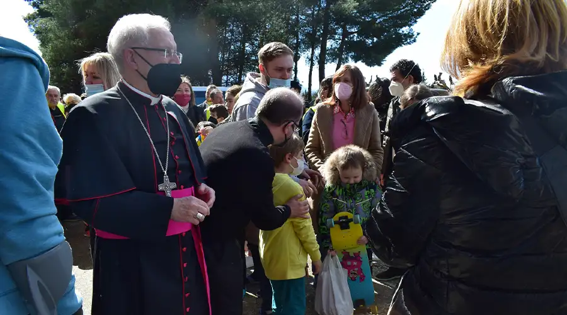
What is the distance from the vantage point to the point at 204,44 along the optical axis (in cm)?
2298

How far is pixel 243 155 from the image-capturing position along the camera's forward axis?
1.93m

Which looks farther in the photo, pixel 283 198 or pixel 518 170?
pixel 283 198

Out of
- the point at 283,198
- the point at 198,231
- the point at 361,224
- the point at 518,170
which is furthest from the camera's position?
the point at 361,224

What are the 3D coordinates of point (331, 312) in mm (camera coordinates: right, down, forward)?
(338, 1089, 2881)

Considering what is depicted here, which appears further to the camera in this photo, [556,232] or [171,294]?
[171,294]

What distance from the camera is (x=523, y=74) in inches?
47.6

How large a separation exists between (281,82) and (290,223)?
42.9 inches

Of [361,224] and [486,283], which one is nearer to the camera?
[486,283]

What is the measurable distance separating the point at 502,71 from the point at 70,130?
1.50m

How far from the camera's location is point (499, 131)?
1.11 m

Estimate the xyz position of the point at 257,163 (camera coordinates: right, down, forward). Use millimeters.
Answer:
(-120, 28, 1928)

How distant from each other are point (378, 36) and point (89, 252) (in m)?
21.3

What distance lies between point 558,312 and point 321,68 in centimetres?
2341

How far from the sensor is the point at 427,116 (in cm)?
120

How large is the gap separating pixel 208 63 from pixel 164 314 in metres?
22.8

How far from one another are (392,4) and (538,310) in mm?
23860

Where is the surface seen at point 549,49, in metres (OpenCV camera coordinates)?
(0.79, -0.32, 1.22)

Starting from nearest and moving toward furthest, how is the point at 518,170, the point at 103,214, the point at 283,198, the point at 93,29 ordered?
1. the point at 518,170
2. the point at 103,214
3. the point at 283,198
4. the point at 93,29

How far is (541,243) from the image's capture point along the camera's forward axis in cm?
114

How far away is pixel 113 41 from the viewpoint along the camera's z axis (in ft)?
5.65

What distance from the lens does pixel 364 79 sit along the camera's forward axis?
365 cm

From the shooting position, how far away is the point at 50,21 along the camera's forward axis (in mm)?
21188
